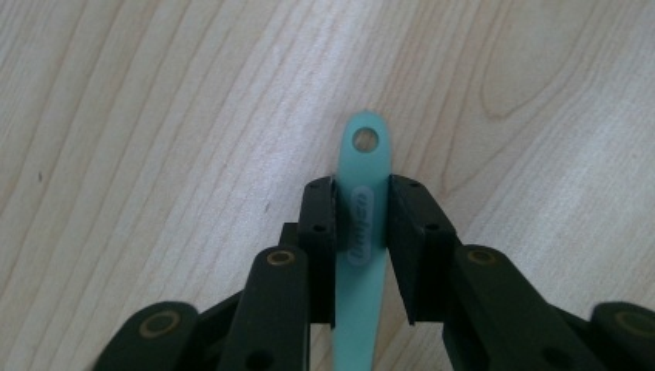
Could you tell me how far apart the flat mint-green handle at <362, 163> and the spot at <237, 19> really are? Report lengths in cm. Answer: 6.3 cm.
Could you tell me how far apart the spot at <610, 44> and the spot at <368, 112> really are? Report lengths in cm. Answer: 7.7 cm.
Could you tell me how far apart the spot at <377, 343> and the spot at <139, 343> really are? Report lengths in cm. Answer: 8.0 cm.
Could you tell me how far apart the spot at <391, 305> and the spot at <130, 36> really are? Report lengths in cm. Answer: 12.1 cm.
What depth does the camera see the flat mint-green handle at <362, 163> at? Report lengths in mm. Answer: 91 mm.
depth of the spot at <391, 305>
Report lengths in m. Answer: 0.107 m.
